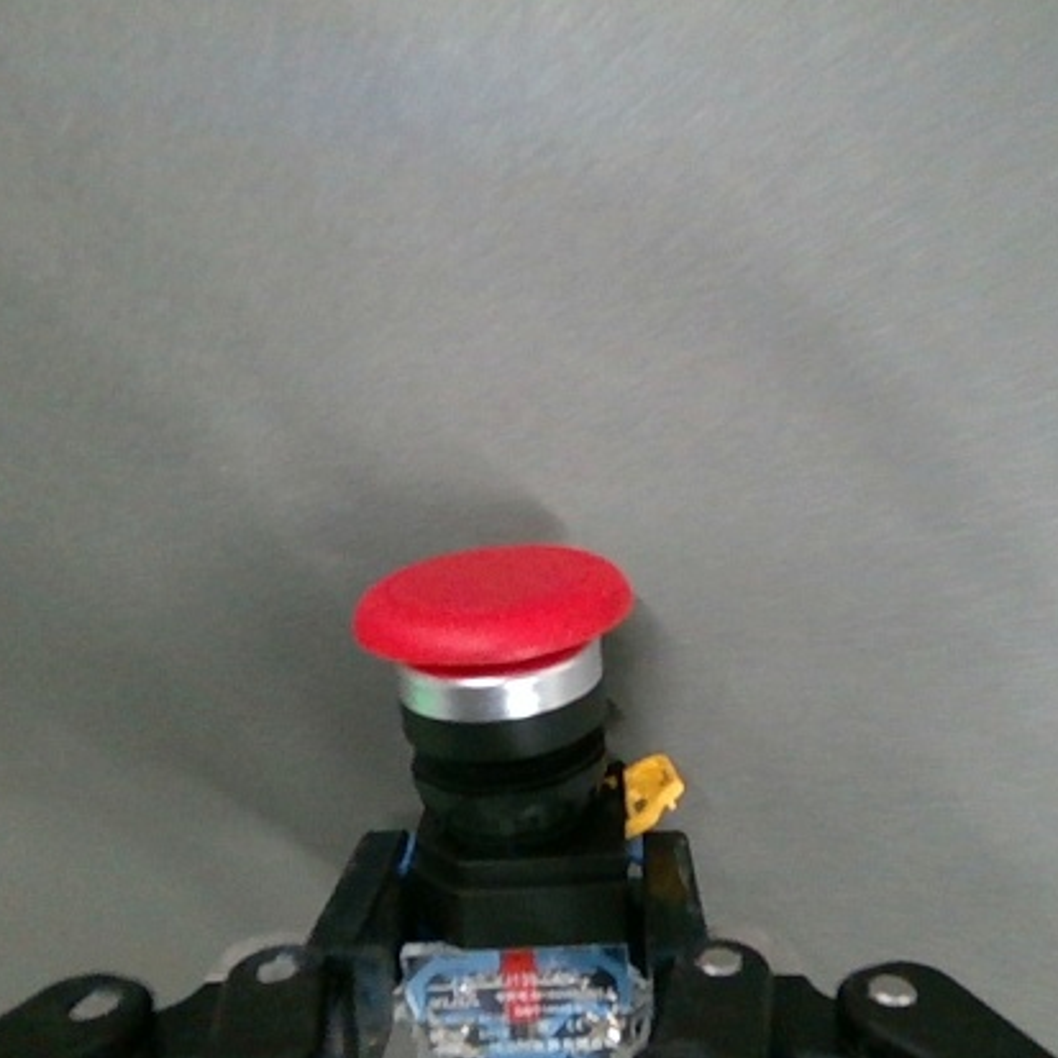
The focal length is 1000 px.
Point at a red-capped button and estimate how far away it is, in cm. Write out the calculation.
Position in the image: (505, 608)
Edges: (353, 615), (632, 600)
Apparent span = sqrt((632 - 353)^2 + (615 - 600)^2) = 279 px
True span ≈ 3.9 cm
Distance = focal length * true span / apparent span = 1000 * 3.9 / 279 = 14.0 cm
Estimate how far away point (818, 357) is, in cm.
15.3
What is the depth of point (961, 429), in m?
0.155
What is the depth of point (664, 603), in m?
0.163
